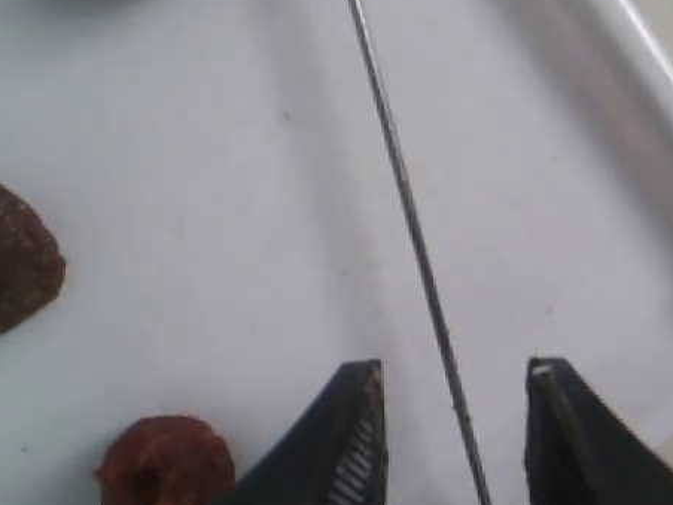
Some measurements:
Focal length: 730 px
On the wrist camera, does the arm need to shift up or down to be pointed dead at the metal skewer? up
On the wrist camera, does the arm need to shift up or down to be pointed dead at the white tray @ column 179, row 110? up
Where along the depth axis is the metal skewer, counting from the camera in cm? 14 centimeters
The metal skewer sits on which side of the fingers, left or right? left
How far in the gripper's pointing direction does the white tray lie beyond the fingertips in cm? 4 centimeters
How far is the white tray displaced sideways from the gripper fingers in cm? left: 5 centimeters
